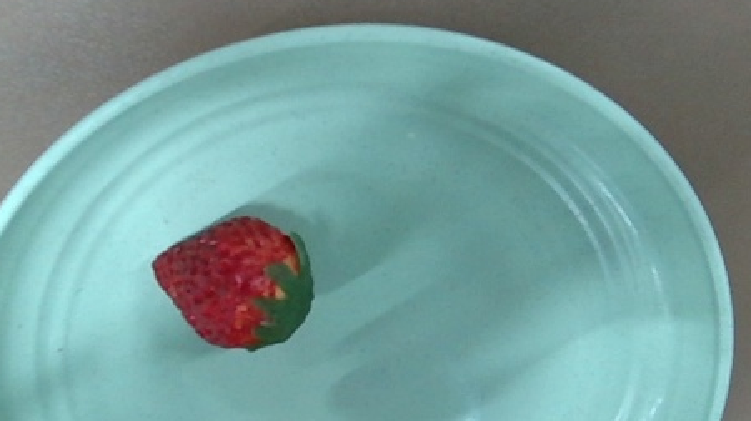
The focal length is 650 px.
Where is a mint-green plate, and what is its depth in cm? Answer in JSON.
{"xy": [515, 336], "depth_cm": 18.3}
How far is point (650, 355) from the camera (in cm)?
18.0
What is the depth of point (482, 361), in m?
0.186
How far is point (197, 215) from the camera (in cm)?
16.2
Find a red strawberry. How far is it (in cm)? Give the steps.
Position in the image: (237, 278)
Endpoints: (184, 315), (304, 255)
Span in pixels = sqrt((304 - 184)**2 + (315 - 255)**2) = 134 px
True span ~ 3.1 cm
Depth = focal length * true span / span in pixels = 650 * 3.1 / 134 = 15.0 cm
